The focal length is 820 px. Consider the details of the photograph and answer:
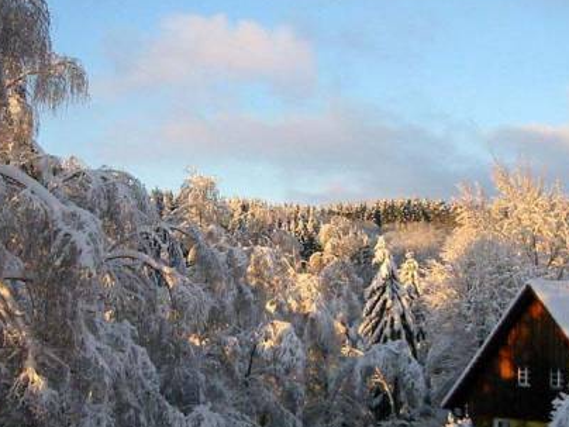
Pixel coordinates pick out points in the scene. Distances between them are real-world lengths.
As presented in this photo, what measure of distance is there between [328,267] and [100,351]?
3200 cm

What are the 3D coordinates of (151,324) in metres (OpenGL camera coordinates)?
(-2.01, -1.68, -12.22)

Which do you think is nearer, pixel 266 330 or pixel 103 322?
pixel 103 322

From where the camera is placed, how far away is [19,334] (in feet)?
26.4

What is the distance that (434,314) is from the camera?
40156 mm

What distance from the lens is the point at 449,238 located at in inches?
1984

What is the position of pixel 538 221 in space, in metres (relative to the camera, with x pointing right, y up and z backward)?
(13.57, -0.46, -43.73)

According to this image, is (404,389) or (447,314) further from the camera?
(447,314)

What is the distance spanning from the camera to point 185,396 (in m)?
16.6

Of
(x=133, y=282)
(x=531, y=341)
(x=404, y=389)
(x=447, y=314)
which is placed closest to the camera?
(x=133, y=282)

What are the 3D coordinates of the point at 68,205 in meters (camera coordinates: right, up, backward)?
(-2.28, 0.09, -8.57)

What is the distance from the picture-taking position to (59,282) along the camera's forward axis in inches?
306

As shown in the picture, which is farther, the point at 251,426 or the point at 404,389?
the point at 404,389

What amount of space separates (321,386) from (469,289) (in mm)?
10501

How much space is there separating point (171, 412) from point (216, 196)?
12.3 meters

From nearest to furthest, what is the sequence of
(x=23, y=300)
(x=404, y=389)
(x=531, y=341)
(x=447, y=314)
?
(x=23, y=300) → (x=531, y=341) → (x=404, y=389) → (x=447, y=314)

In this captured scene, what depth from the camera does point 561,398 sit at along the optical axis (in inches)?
967

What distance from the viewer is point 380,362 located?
1237 inches

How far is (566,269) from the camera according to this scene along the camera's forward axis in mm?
42432

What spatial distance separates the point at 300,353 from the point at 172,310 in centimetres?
1229

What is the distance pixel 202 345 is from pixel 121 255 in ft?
26.7

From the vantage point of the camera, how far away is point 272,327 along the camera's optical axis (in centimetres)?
2407

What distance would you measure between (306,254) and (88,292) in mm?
67484
